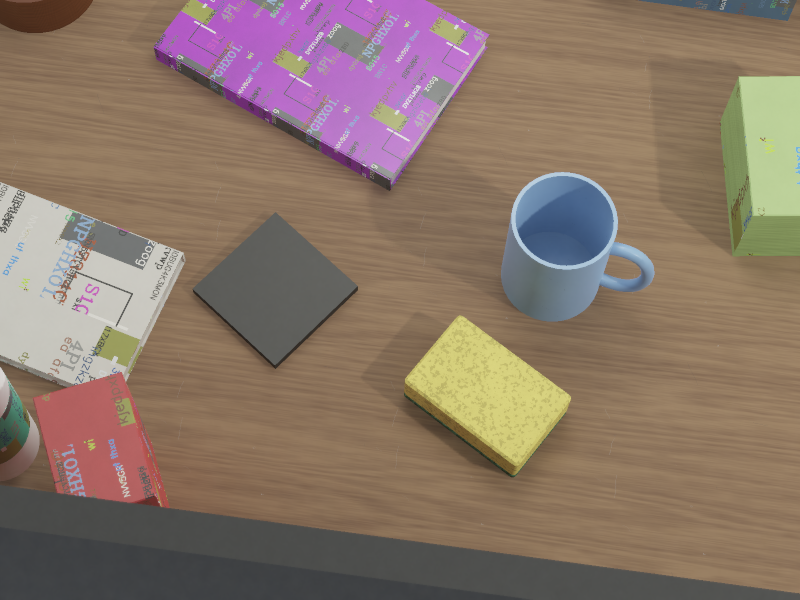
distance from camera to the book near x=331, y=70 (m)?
Somewhere near 1.37 meters.
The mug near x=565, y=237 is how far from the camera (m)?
Around 1.34 meters.
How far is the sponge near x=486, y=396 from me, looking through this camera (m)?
The depth is 1.26 meters.
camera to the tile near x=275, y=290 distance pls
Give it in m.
The camera is 1.32 meters from the tile near x=275, y=290.
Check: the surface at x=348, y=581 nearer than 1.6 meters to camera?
yes
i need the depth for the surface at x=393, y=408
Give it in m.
1.29 meters.
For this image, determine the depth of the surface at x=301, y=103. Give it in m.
It's roughly 1.36 meters from the lens.
